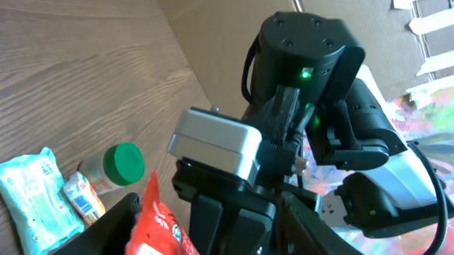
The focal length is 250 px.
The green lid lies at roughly 39 centimetres from the camera.
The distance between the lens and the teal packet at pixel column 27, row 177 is 32 centimetres.
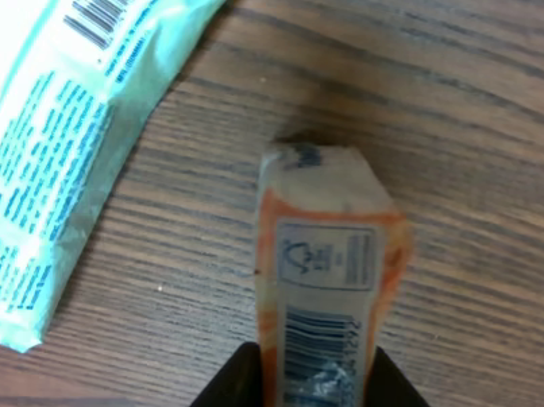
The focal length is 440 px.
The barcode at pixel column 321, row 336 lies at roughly 8 centimetres from the camera.
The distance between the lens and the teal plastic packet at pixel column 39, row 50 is 10 centimetres.
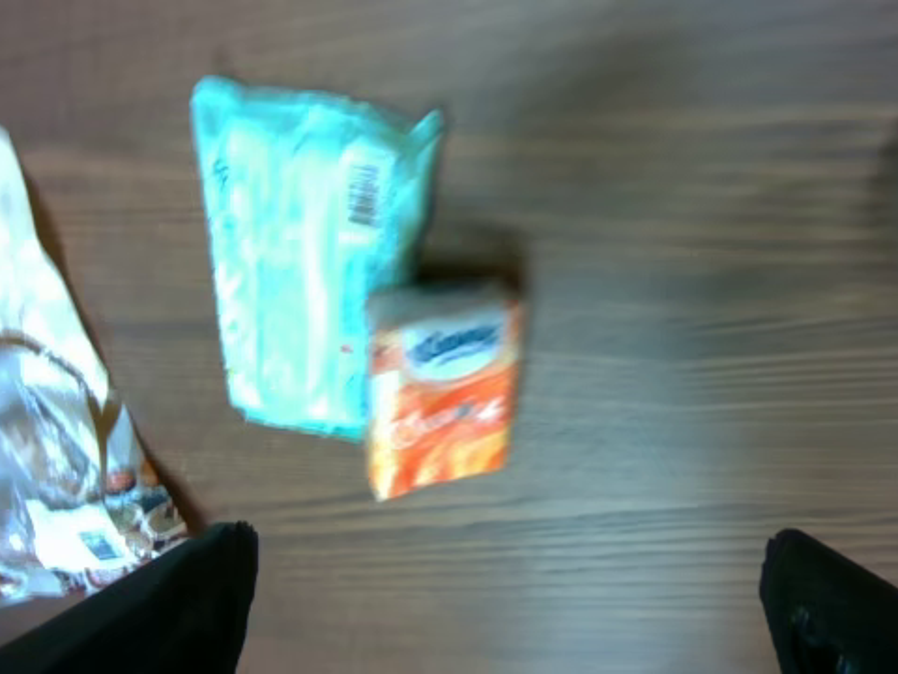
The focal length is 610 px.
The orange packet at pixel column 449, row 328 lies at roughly 19 centimetres from the camera.
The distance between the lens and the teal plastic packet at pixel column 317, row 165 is 19 centimetres.
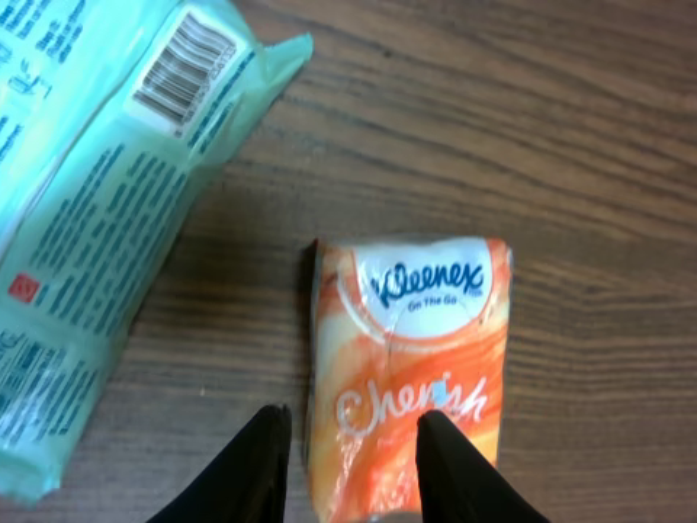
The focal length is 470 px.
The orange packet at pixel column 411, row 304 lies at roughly 12 centimetres from the camera.
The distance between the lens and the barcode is 11 centimetres.
